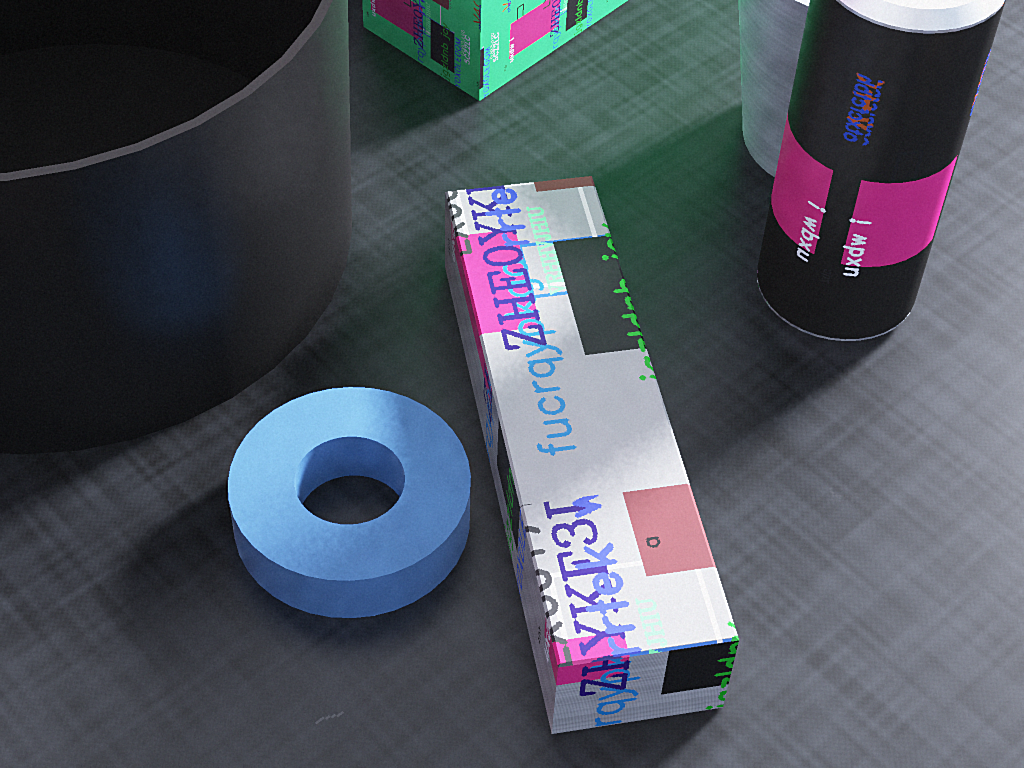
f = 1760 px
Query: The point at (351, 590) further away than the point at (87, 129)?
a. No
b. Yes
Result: a
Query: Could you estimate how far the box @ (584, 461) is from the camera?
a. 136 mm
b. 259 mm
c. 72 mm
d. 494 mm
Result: d
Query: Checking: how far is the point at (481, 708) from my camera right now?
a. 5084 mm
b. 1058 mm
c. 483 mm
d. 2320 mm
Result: c
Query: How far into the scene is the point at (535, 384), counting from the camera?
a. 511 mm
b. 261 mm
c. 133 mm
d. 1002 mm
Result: a
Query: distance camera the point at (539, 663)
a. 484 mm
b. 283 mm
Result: a
